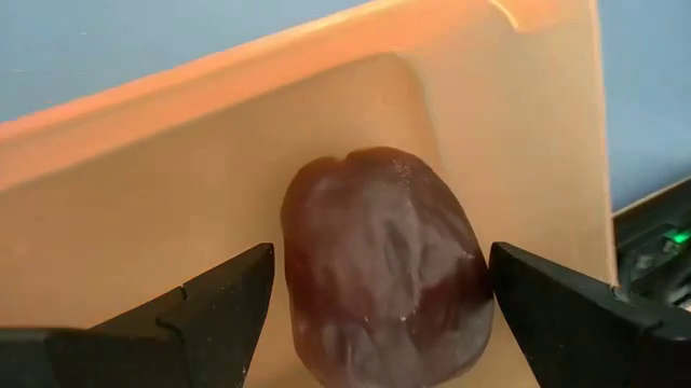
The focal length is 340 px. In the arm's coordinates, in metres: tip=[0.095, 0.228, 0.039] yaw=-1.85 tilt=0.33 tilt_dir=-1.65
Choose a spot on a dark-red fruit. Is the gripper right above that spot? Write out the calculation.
Dark-red fruit: pixel (383, 271)
Going straight down, the gripper lands at: (380, 252)
Offset right in the image ~ -0.006 m
Offset up in the image ~ 0.002 m
Image right, in the arm's axes = (cos(yaw), sin(yaw)) = (cos(-1.85), sin(-1.85)) = (-0.276, -0.961)
Image up, in the arm's axes = (-sin(yaw), cos(yaw)) = (0.961, -0.276)
Move = offset right * image right + offset up * image up = -0.006 * (-0.276, -0.961) + 0.002 * (0.961, -0.276) = (0.004, 0.005) m
Target = tip + move = (0.095, 0.228) + (0.004, 0.005) = (0.099, 0.233) m
Length of the move = sqrt(0.004**2 + 0.005**2) = 0.006 m
Lined up (within 0.02 m)? 0.006 < 0.02, so yes
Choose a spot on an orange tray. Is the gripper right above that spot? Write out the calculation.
Orange tray: pixel (163, 205)
Going straight down, the gripper lands at: (380, 252)
Offset right in the image ~ -0.069 m
Offset up in the image ~ 0.006 m
Image right, in the arm's axes = (cos(yaw), sin(yaw)) = (cos(-1.85), sin(-1.85)) = (-0.276, -0.961)
Image up, in the arm's axes = (-sin(yaw), cos(yaw)) = (0.961, -0.276)
Move = offset right * image right + offset up * image up = -0.069 * (-0.276, -0.961) + 0.006 * (0.961, -0.276) = (0.025, 0.065) m
Target = tip + move = (0.095, 0.228) + (0.025, 0.065) = (0.120, 0.293) m
Length of the move = sqrt(0.025**2 + 0.065**2) = 0.070 m
Lined up (within 0.02 m)? 0.070 >= 0.02, so no
